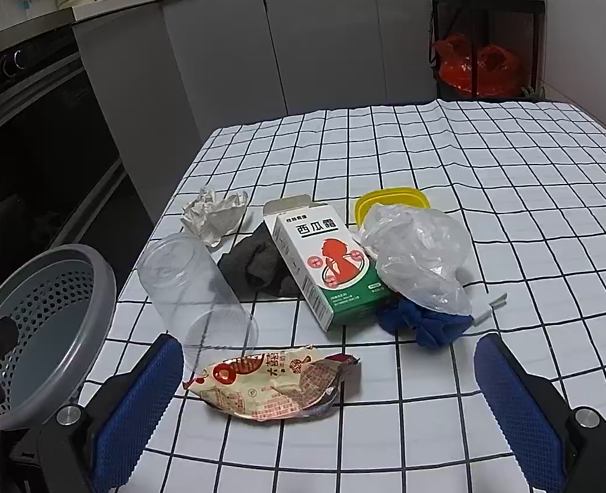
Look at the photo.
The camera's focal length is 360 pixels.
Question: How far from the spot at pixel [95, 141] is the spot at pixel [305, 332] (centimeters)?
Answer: approx. 72.5 cm

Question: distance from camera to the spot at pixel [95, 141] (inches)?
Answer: approx. 28.2 in

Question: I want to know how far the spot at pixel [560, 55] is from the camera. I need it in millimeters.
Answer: approx. 593 mm

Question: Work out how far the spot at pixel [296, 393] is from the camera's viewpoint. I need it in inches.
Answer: approx. 8.8 in

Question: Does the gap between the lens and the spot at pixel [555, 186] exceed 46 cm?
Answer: nope

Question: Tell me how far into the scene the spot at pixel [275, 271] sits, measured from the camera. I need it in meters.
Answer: approx. 0.297 m

